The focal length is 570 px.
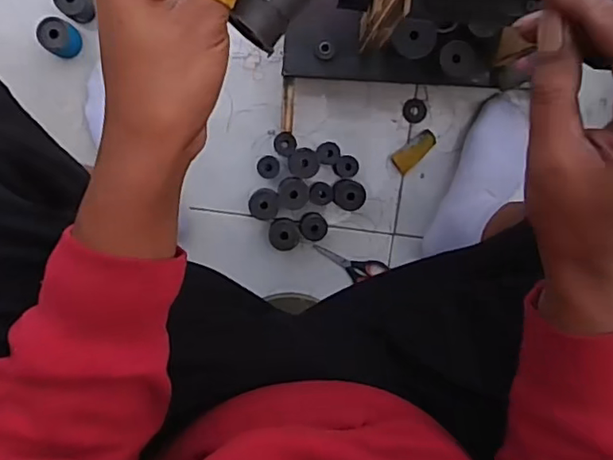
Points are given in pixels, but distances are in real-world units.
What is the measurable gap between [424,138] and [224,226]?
1.066 ft

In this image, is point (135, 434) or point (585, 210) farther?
point (135, 434)

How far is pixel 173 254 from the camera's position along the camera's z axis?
0.369 metres

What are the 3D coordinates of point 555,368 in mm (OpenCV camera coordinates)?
(160, 89, 365)

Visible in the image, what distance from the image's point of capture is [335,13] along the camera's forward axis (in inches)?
28.95

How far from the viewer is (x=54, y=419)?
32.1cm

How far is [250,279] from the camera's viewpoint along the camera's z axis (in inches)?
34.03

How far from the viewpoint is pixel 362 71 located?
761 mm

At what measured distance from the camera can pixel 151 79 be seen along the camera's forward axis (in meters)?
0.286

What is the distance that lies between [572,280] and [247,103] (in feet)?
1.985

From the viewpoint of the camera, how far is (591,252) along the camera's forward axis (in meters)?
0.295

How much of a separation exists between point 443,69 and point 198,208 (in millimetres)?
392

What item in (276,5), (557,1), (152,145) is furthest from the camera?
(276,5)

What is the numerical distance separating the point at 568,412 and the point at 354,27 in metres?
0.550

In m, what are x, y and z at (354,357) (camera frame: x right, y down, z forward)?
(0.045, 0.119, 0.531)

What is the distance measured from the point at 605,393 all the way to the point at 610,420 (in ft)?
0.054

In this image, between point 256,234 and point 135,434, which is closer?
point 135,434

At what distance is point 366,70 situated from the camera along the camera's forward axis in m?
0.760

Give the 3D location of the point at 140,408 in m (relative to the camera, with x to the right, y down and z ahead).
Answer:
(-0.104, 0.112, 0.358)

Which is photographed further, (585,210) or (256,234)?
(256,234)

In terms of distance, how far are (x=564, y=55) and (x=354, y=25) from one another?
51.6cm

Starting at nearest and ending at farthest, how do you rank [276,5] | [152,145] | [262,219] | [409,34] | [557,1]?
[557,1] < [152,145] < [276,5] < [409,34] < [262,219]

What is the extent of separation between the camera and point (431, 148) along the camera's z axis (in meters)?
0.843
